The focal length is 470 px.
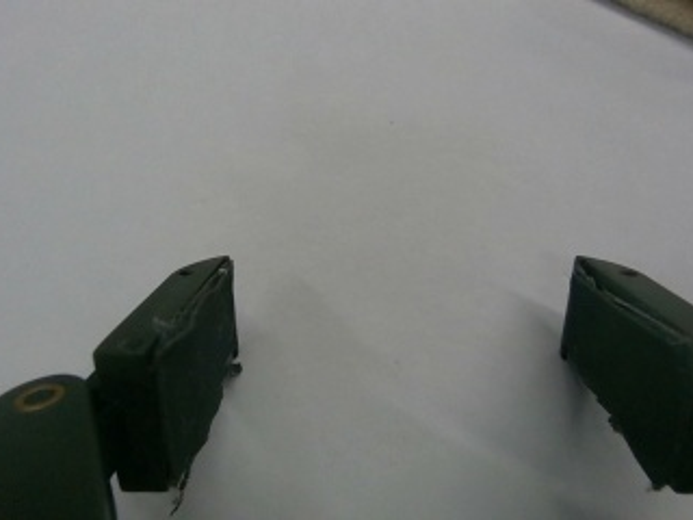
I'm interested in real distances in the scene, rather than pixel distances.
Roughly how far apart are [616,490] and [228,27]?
17.4 centimetres

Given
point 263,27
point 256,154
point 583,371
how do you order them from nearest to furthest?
1. point 583,371
2. point 256,154
3. point 263,27

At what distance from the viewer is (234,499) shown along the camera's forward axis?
0.093m

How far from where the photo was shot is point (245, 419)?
0.100m

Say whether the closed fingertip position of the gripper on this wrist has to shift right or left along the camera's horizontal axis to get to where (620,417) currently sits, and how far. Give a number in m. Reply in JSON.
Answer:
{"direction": "right", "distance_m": 0.031}

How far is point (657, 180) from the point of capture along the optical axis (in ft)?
0.420

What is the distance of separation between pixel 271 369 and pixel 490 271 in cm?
5.7

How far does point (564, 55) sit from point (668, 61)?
0.034 meters

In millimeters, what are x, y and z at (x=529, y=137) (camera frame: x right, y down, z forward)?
(54, -36, 137)

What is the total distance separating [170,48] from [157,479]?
0.464 feet

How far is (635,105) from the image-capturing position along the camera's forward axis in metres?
0.142

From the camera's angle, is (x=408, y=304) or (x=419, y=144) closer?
(x=408, y=304)

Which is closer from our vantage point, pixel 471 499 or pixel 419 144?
pixel 471 499

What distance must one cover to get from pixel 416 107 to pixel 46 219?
10.8 centimetres

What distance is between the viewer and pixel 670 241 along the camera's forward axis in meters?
0.119

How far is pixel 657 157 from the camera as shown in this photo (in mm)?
132

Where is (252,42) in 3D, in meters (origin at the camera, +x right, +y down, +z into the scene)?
(-0.032, -0.074, 0.160)

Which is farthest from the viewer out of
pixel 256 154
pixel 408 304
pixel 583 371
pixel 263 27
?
pixel 263 27

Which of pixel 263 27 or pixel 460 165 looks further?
pixel 263 27

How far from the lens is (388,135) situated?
138 millimetres

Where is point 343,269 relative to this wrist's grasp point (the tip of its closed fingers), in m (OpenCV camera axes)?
(-0.013, -0.004, 0.005)

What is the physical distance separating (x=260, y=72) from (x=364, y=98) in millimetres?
35

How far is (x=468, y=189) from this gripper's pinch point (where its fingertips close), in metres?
0.037

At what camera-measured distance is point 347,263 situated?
0.386 feet

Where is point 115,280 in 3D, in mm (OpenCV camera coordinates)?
(-56, 5, 117)

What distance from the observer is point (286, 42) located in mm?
159

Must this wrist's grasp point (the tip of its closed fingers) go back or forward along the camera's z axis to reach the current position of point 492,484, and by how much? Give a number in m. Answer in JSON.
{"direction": "back", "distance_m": 0.019}
